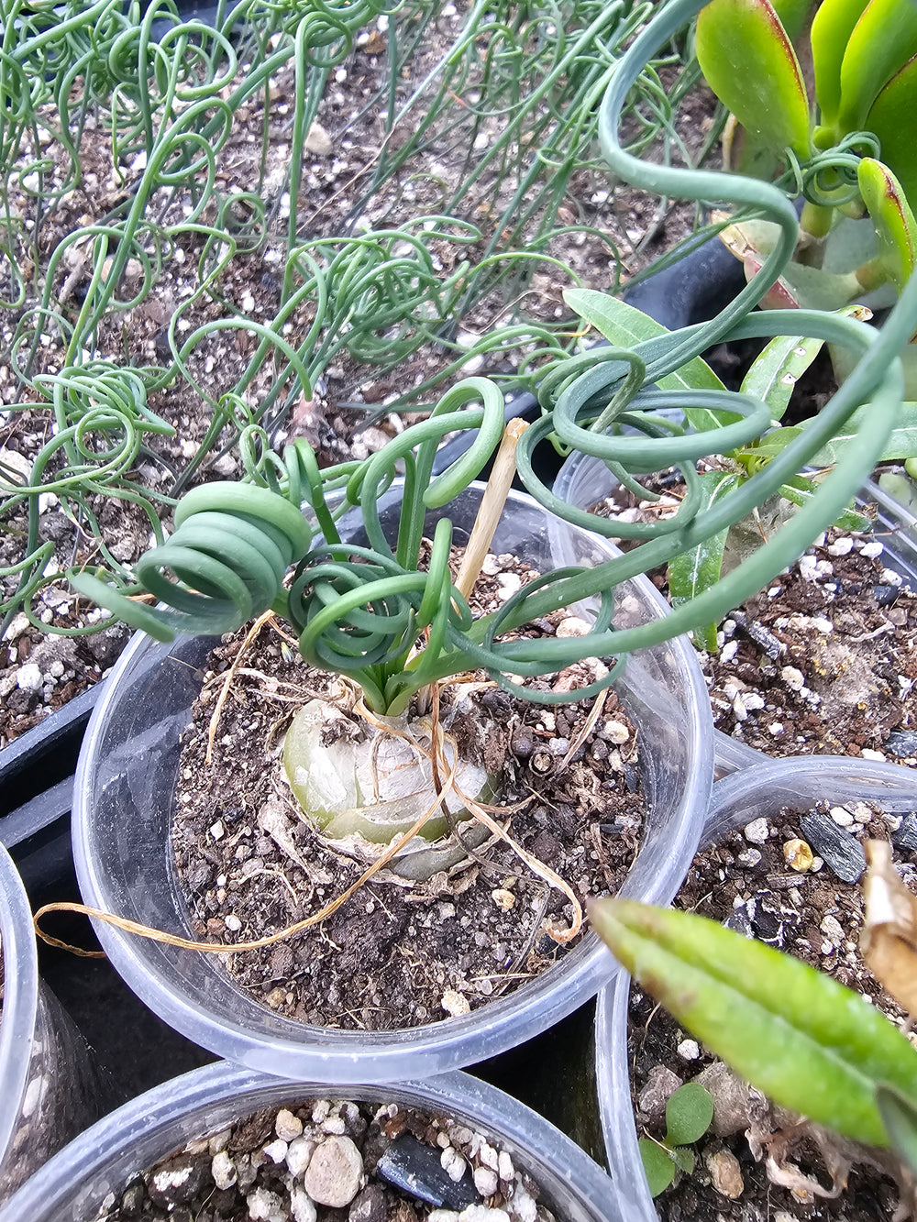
[request] I'm trying to tell which is farther from the camera, the narrow pointed leaf near column 702, row 557 or the thin dry stem near column 491, row 507.
a: the thin dry stem
b: the narrow pointed leaf
[reply] b
[request] I'm trying to tell which is farther from the camera, point column 292, row 830 or the plastic pot rim near column 405, row 1040.
a: point column 292, row 830
b: the plastic pot rim near column 405, row 1040
[reply] a
[request] Distance of the clear plastic pot near column 205, row 985 from the lens?
a: 0.120 m
b: 0.186 m
[reply] b
[request] Say the depth of point column 568, row 768.
a: 0.211 m
b: 1.014 m
c: 0.463 m
d: 0.096 m
[reply] a
[request] Along the viewing direction, how far away is point column 125, row 809?
a: 0.398 m
b: 0.200 m
[reply] b
[request] distance the thin dry stem near column 491, row 507 and the narrow pointed leaf near column 702, row 557
a: 0.098 m
b: 0.054 m
[reply] b
[request] Guess how far point column 360, row 764 is from the lens.
a: 0.106 m
b: 0.189 m
[reply] b
[request] distance the plastic pot rim near column 405, row 1040 and the clear plastic pot near column 205, row 985
a: 0.039 m
b: 0.275 m
c: 0.144 m
d: 0.075 m
[reply] a
